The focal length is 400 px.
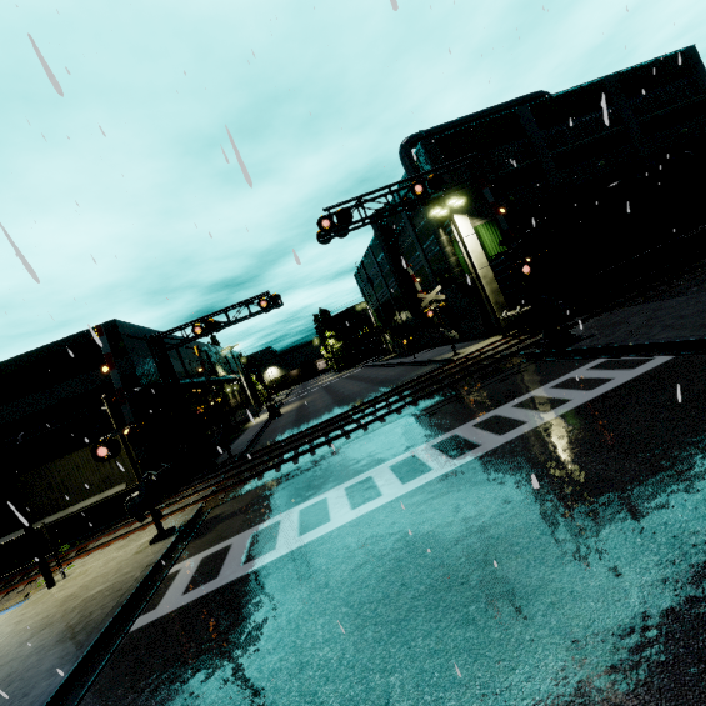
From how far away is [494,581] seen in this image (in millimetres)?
5360

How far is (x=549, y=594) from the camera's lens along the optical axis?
476cm

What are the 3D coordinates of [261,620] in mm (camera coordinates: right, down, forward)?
(-1516, 4459, 6907)

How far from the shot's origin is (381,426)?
1712 centimetres

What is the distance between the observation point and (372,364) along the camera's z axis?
6197cm

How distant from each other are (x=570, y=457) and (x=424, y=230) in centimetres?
2920

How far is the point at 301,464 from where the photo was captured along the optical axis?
16.7m

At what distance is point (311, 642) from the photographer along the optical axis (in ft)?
19.0

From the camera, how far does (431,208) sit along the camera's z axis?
2853cm

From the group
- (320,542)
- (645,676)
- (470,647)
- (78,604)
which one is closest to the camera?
(645,676)

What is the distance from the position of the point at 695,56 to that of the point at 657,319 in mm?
32801

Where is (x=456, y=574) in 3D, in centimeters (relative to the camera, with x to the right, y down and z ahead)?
(150, 316, 584)

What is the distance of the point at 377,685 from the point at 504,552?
240 cm

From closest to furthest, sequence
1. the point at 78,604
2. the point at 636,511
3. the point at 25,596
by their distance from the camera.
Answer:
the point at 636,511, the point at 78,604, the point at 25,596

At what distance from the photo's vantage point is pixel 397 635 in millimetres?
5203

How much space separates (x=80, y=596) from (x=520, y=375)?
52.1 feet

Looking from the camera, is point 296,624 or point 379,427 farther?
point 379,427

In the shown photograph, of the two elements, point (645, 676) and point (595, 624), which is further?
point (595, 624)

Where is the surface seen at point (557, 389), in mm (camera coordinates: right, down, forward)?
(6199, 1080, 11993)

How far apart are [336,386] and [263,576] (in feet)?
144

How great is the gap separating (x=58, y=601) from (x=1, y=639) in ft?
4.24

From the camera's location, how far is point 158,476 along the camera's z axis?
21.3 m

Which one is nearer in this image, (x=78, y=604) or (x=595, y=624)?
(x=595, y=624)
